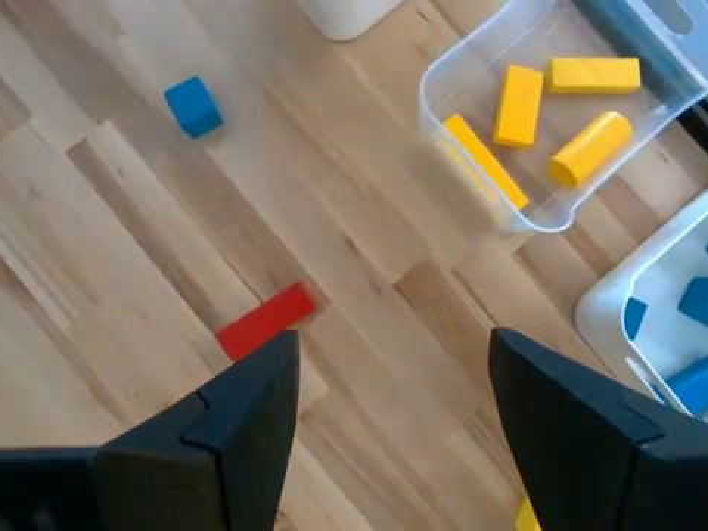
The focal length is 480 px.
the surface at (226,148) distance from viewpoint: 15.2 in
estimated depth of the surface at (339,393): 14.7 in
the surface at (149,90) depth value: 15.3 in
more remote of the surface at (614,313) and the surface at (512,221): The surface at (512,221)
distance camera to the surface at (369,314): 15.0 in
